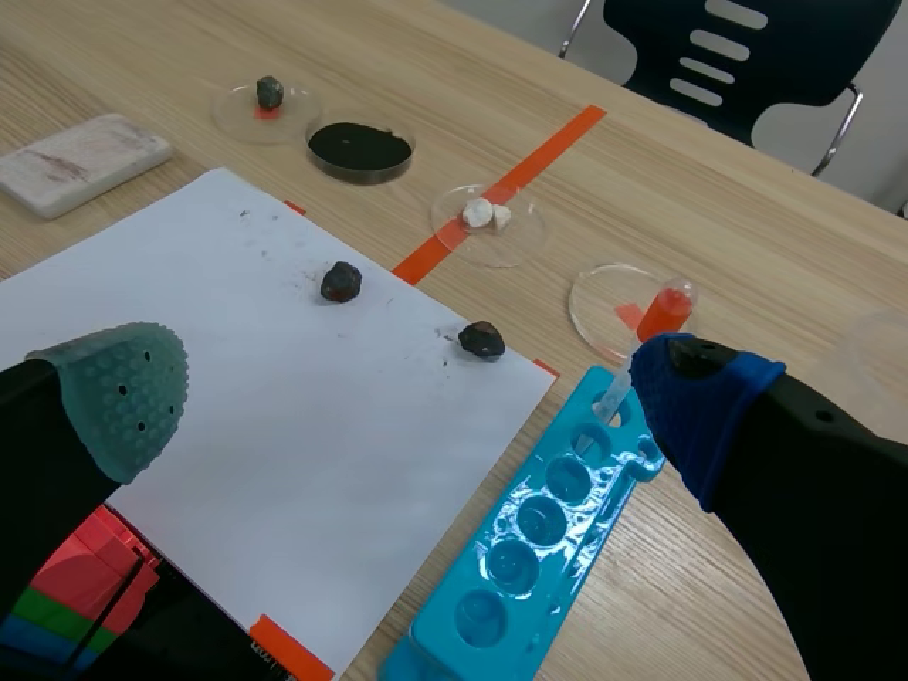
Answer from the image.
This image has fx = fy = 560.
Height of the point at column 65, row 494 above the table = 183 millimeters
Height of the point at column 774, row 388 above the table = 209 millimeters
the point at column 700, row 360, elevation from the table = 201 millimeters
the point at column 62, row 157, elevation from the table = 15 millimeters
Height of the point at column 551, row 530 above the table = 28 millimeters
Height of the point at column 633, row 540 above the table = 0 millimeters
